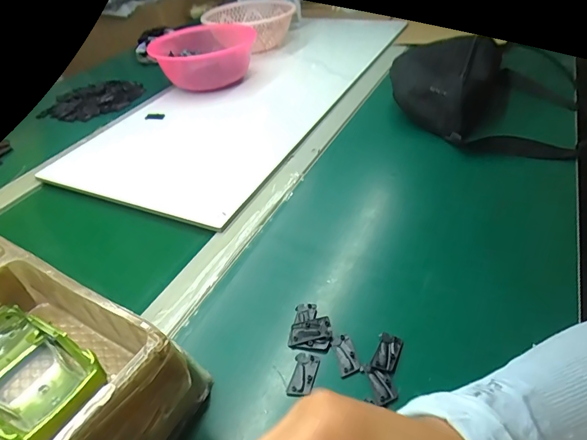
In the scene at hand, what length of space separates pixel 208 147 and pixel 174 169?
0.256 ft

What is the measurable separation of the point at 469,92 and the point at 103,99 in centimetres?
60.9

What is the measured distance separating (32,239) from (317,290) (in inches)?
13.18

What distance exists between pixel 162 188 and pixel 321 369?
515 mm

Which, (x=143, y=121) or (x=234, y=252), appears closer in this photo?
(x=234, y=252)

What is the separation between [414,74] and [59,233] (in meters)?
0.483

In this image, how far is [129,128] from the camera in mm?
665

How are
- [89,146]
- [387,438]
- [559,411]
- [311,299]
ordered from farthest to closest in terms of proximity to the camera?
[89,146]
[311,299]
[559,411]
[387,438]

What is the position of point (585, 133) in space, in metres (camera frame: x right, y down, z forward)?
(0.427, -0.127, 0.593)

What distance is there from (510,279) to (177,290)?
0.430 m

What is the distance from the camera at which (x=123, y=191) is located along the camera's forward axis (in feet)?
2.319

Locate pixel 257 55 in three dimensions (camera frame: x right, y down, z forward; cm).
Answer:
(-7.8, -35.2, 86.7)

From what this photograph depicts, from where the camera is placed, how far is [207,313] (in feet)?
1.188

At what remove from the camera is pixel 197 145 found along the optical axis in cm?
75.2

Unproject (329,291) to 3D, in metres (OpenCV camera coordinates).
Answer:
(0.033, 0.065, 0.370)

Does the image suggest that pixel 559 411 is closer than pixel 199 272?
Yes

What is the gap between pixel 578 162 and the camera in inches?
19.50

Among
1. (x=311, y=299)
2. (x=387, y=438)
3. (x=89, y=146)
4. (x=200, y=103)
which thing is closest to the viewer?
(x=387, y=438)

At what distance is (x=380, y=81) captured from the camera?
603 millimetres

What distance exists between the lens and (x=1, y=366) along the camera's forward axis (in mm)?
262

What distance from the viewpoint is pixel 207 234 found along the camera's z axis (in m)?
0.449

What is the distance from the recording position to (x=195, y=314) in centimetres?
36.1

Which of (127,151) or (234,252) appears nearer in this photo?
(234,252)
